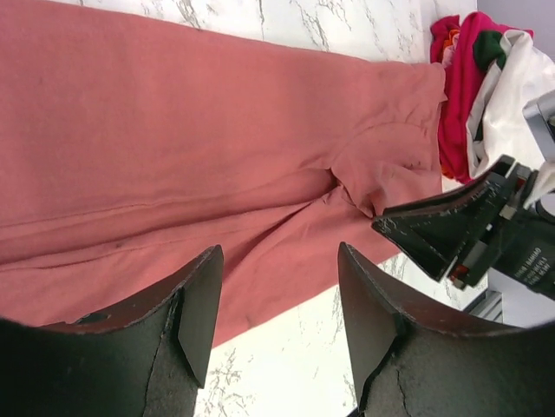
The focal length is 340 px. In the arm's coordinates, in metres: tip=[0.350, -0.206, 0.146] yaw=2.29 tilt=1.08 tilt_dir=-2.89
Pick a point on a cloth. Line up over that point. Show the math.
Cloth: at (159, 141)
Going straight down, the gripper lands at: (167, 240)
Offset right in the picture ≈ -0.007 m
Offset up in the picture ≈ 0.071 m
Picture right, in the arm's axes = (cos(yaw), sin(yaw)) = (cos(2.29), sin(2.29)) = (-0.659, 0.752)
Picture up, in the arm's axes = (-sin(yaw), cos(yaw)) = (-0.752, -0.659)
Move = offset right * picture right + offset up * picture up = -0.007 * (-0.659, 0.752) + 0.071 * (-0.752, -0.659) = (-0.049, -0.052) m
New position = tip + move = (0.350, -0.206) + (-0.049, -0.052) = (0.301, -0.258) m
Length of the move = sqrt((-0.049)^2 + (-0.052)^2) = 0.071 m
Lined up before the move (within 0.02 m)? 0.071 >= 0.02, so no
